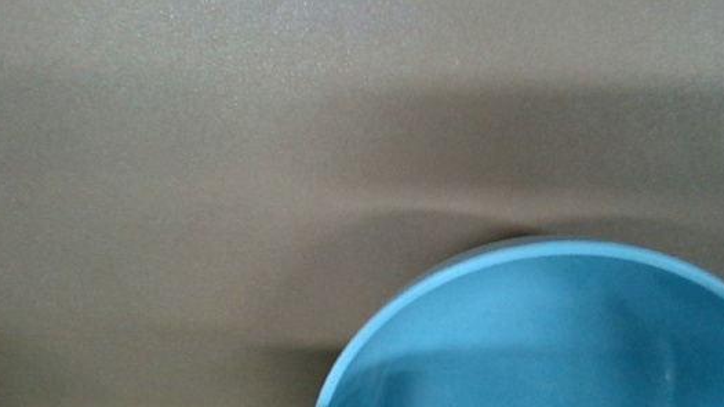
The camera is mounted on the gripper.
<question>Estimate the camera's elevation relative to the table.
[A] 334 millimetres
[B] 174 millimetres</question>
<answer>[B]</answer>
